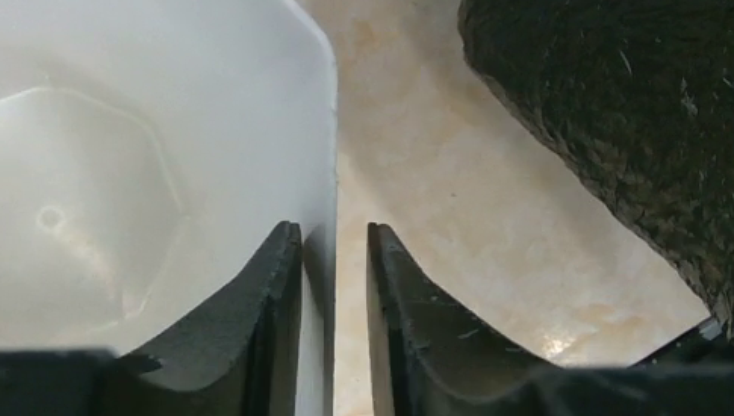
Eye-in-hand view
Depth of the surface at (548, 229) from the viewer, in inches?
Roughly 17.3 in from the viewpoint.

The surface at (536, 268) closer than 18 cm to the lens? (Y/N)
N

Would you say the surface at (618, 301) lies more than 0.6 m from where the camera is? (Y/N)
N

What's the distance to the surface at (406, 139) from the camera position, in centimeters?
I'd say 42.5 cm.

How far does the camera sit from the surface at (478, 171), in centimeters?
Approximately 43.3 cm.

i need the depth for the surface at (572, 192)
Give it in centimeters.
I'd estimate 44.2 cm.

